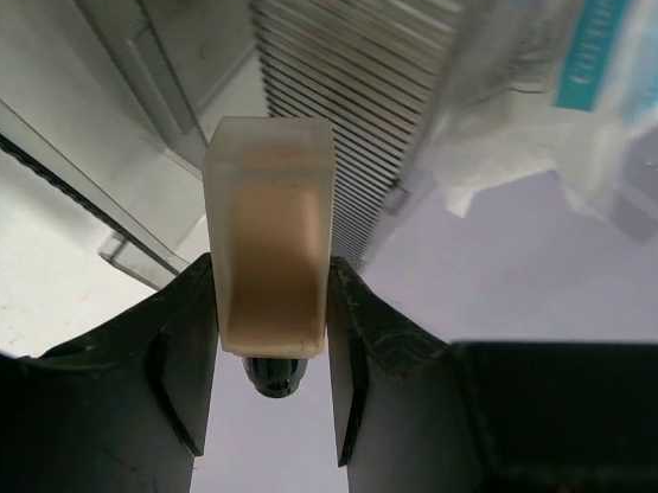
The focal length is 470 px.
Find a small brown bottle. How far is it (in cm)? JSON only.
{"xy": [270, 238], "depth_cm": 12.2}
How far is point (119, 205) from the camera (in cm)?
31.5
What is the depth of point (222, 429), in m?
0.668
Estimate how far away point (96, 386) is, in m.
0.054
